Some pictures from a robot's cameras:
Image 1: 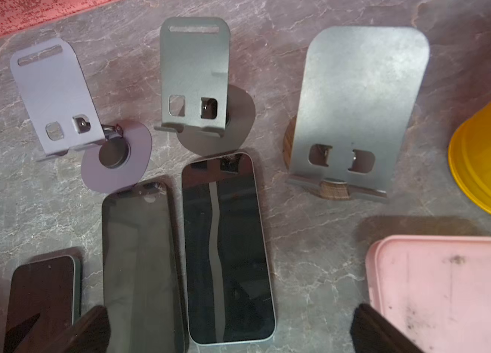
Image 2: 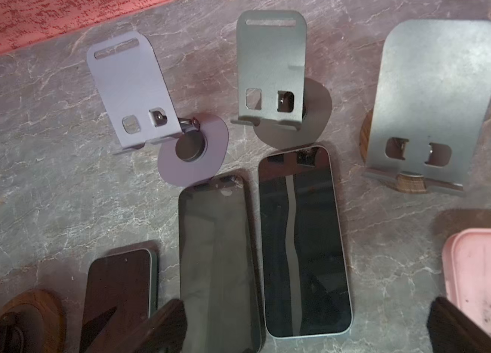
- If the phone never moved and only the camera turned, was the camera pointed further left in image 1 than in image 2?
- No.
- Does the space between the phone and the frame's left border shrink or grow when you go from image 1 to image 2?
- Grow.
